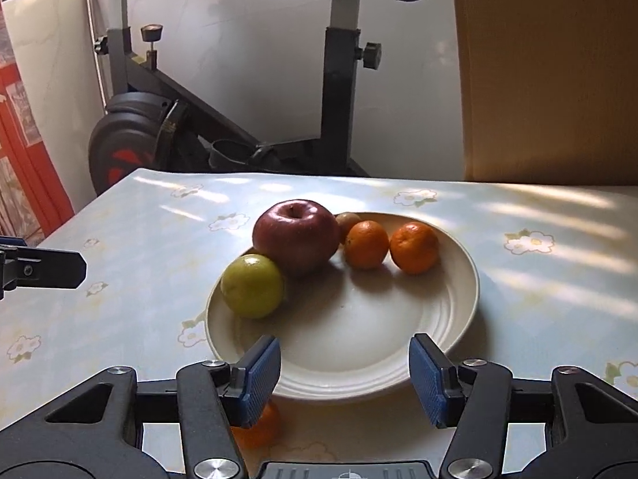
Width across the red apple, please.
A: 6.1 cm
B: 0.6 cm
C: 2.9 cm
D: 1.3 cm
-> A
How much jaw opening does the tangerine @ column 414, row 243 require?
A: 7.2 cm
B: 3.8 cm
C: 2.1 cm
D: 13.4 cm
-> B
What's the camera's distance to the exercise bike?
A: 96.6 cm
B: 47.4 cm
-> A
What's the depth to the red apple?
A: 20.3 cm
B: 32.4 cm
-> B
